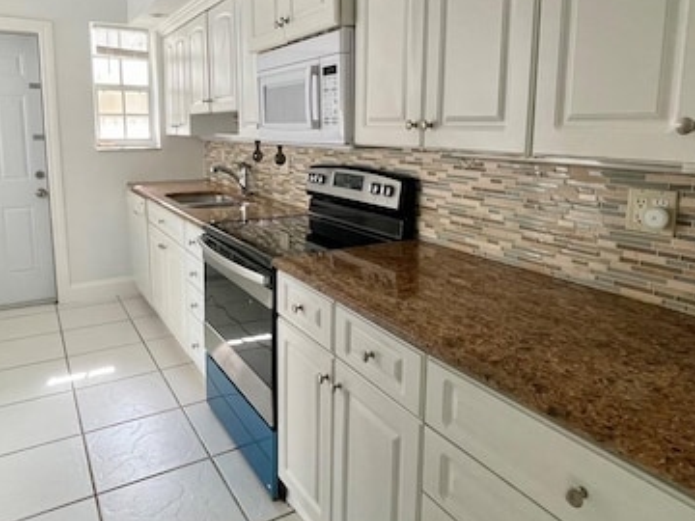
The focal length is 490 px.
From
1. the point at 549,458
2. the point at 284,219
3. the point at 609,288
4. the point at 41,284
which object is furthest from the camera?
the point at 41,284

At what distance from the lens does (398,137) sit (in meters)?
1.61

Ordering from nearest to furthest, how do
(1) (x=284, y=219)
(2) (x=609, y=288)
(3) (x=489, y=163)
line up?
(2) (x=609, y=288)
(3) (x=489, y=163)
(1) (x=284, y=219)

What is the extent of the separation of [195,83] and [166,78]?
831 millimetres

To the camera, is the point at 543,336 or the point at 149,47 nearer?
the point at 543,336

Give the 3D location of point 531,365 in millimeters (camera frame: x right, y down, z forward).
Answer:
(352, 192, 990)

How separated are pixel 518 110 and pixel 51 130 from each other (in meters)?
3.62

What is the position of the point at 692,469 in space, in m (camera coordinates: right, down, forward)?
(0.46, 0.27, 0.72)

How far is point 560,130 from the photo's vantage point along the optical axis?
1.15 m

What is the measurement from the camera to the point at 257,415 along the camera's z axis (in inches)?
78.1

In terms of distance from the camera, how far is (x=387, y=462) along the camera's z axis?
4.32 feet

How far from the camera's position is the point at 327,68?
1.81m

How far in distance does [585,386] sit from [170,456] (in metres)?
1.85

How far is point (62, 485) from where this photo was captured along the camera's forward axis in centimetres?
204

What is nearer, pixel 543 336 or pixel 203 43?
pixel 543 336

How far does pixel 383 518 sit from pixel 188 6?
3.16 metres

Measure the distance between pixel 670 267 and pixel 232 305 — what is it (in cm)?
153

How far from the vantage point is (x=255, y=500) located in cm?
198

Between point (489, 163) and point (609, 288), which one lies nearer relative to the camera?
point (609, 288)

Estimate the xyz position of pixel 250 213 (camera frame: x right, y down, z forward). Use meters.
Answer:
(-0.54, -0.28, 2.68)

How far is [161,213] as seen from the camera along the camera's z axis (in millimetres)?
3103

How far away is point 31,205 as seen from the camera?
12.2ft

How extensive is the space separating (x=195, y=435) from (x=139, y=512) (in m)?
0.46
